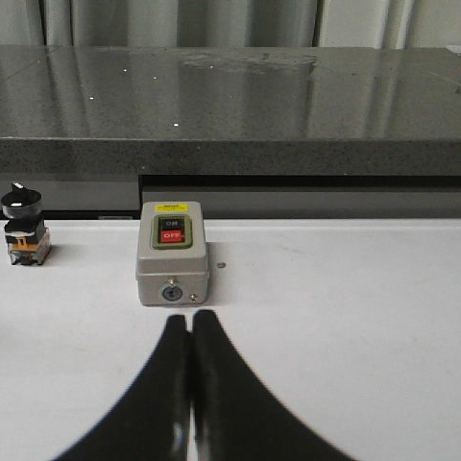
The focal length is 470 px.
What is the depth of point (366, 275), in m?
0.440
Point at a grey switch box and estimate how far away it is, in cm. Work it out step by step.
Pixel: (172, 273)
Opposite edges: (137, 253), (206, 253)
Size in the image = 206 - 137 = 69 px
Physical size ~ 5.6 cm
Distance from the camera = focal length * physical size / size in the image = 470 * 5.6 / 69 = 38.1 cm
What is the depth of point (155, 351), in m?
0.092
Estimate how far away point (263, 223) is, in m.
0.527
